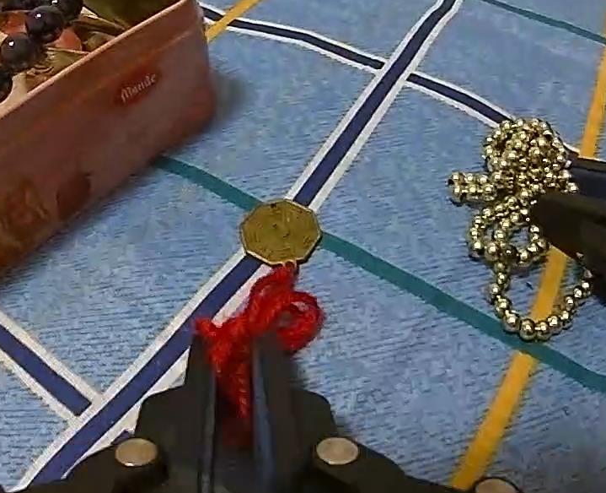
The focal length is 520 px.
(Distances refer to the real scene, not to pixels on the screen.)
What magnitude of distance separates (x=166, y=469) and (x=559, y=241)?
0.126 metres

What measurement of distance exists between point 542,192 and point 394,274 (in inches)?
2.17

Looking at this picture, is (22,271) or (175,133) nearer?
(22,271)

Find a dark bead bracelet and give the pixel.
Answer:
(4,49)

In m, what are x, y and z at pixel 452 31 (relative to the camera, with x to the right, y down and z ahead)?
(0.066, -0.089, 0.201)

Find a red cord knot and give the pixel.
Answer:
[261,323]

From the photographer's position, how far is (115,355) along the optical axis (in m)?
0.126

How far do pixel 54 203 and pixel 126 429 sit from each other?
2.75 inches

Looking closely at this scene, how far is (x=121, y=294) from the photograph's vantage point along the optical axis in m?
0.137

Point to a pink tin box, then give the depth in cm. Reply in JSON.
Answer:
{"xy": [21, 218], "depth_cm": 13.2}

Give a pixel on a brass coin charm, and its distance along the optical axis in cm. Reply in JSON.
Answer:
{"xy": [278, 230], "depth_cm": 14.9}

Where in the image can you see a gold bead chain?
(518, 218)

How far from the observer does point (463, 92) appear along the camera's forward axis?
18.1 cm

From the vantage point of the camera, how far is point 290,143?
0.549 feet

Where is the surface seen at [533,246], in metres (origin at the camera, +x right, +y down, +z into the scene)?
(0.069, 0.001, 0.144)

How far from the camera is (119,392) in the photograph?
0.121 metres

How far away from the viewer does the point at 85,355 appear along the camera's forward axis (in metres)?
0.126

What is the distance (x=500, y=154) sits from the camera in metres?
0.158

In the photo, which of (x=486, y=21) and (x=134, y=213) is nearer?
(x=134, y=213)

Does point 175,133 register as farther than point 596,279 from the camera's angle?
Yes

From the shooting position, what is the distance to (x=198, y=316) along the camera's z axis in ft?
0.436
